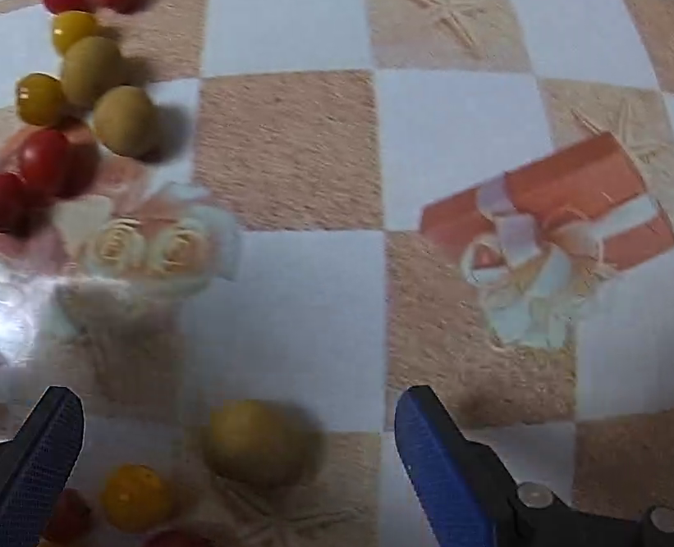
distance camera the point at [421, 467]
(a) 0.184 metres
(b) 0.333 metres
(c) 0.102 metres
c
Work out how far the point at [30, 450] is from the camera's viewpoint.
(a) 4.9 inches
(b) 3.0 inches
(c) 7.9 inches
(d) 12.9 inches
b
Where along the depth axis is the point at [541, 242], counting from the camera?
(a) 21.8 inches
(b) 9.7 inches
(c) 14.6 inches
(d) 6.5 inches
d
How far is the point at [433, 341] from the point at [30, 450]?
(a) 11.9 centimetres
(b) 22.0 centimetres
a
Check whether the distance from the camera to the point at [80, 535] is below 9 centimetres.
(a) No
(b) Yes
a
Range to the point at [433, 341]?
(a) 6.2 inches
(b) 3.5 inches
a
